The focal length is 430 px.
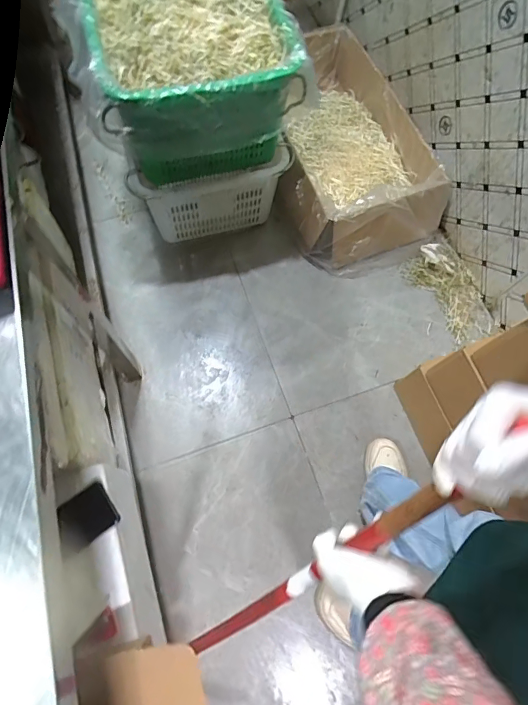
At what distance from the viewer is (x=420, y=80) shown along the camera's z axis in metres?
1.296

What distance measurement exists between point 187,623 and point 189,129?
3.640ft

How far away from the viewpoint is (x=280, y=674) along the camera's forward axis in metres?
1.046

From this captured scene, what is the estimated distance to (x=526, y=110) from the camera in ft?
3.331

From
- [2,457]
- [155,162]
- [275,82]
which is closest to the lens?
[2,457]

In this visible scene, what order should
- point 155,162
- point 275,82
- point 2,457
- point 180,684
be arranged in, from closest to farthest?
point 2,457 < point 180,684 < point 275,82 < point 155,162

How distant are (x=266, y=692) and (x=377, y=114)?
1.699 m

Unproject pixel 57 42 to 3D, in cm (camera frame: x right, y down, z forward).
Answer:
(-67.3, -100.9, 132.0)

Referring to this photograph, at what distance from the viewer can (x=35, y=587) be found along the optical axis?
354mm

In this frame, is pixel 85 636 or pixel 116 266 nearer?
pixel 85 636

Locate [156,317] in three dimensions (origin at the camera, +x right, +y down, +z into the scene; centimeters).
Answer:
(-32.2, -10.8, 127.5)

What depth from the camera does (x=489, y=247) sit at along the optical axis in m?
1.299

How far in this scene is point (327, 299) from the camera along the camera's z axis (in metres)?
1.328

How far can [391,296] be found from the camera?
4.470 feet

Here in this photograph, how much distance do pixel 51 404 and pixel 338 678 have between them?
3.005ft

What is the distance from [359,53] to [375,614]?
1.581 meters

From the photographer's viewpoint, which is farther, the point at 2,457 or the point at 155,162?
the point at 155,162

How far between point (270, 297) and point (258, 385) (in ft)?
0.893

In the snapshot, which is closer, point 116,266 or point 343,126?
point 116,266

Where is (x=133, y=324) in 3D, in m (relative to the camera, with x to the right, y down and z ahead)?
(-0.387, -0.086, 1.265)

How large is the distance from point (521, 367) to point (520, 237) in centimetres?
63.5

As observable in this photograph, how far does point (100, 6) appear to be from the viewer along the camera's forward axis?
2.959 feet

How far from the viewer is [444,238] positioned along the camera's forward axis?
1.464 meters
